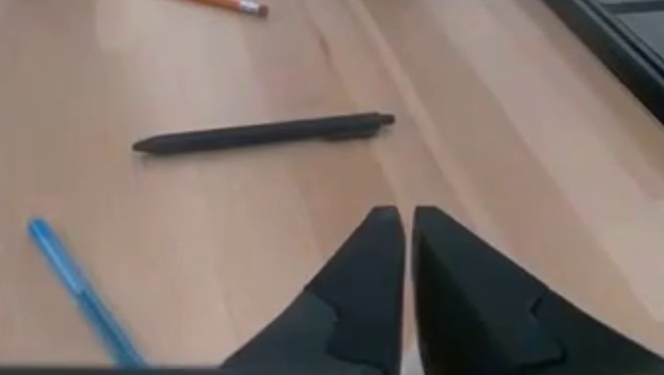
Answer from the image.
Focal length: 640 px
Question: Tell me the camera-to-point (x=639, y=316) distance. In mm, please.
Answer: About 296mm

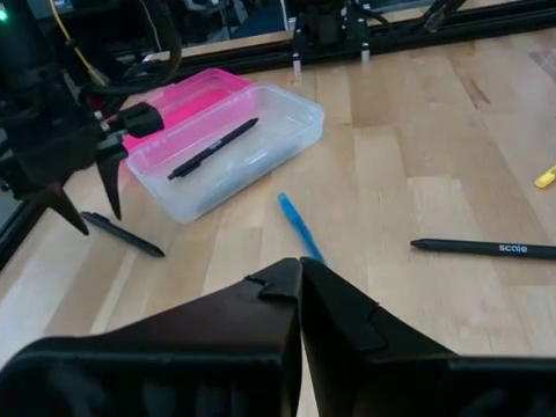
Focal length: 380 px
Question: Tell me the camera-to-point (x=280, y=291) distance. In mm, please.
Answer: About 80mm

